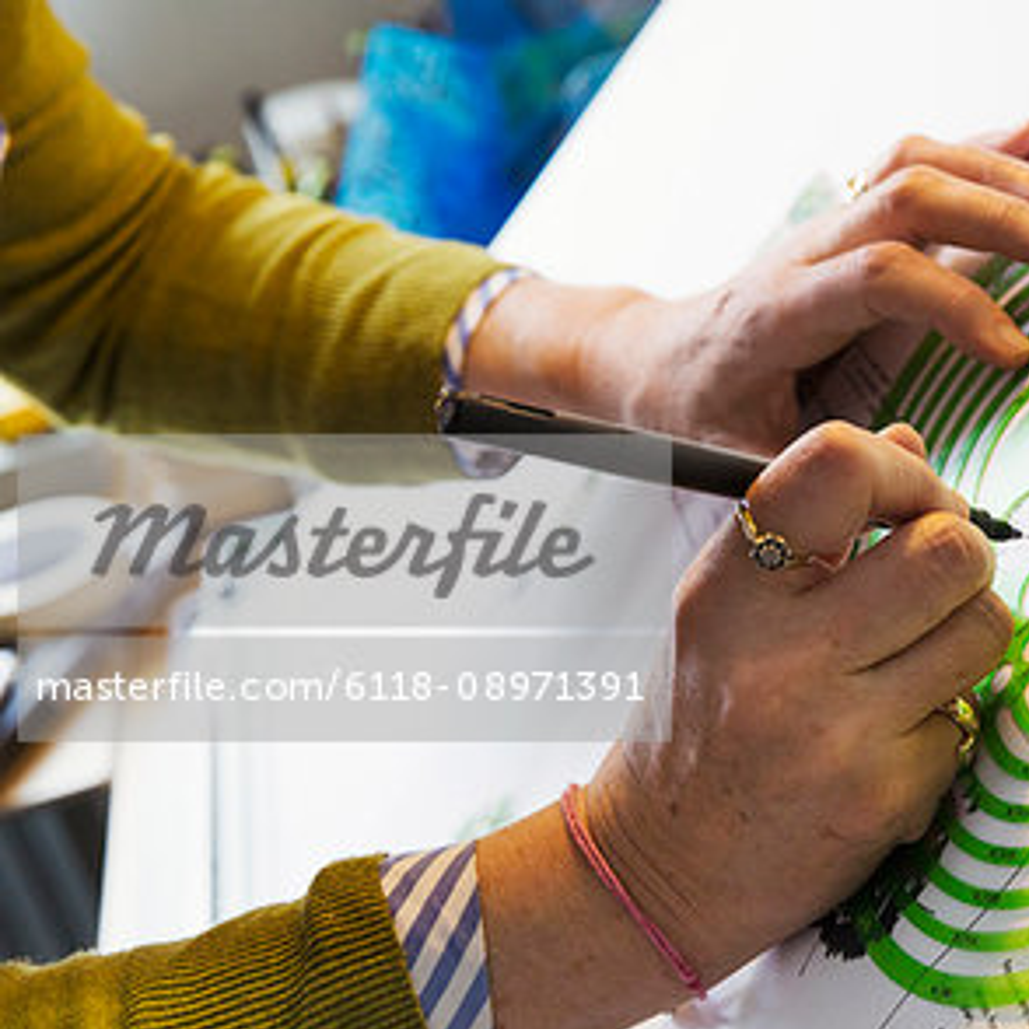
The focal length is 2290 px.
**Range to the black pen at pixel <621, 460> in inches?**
~20.6in

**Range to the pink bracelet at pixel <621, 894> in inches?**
~20.2in

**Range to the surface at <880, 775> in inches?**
~19.2in

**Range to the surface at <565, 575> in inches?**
~26.6in

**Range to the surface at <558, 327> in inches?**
~26.7in

